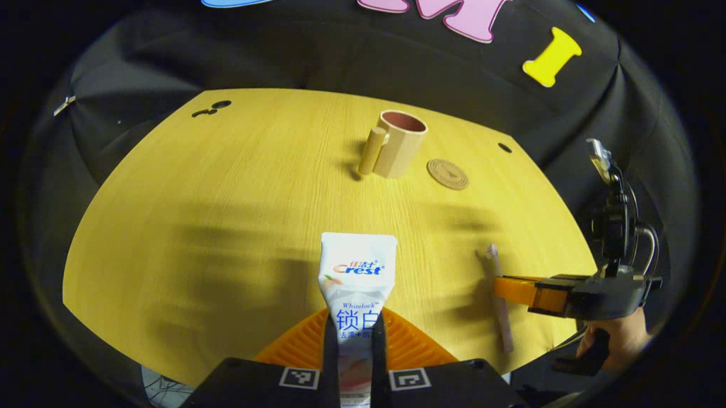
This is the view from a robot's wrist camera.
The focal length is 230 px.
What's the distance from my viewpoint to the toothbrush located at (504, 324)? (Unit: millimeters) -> 224
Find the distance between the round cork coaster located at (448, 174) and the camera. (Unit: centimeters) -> 43.3
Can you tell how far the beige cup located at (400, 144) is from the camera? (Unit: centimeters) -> 33.1
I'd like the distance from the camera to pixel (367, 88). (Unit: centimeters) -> 57.5
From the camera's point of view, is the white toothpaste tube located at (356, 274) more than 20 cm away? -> No.
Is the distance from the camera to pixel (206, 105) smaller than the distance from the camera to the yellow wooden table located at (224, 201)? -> No.
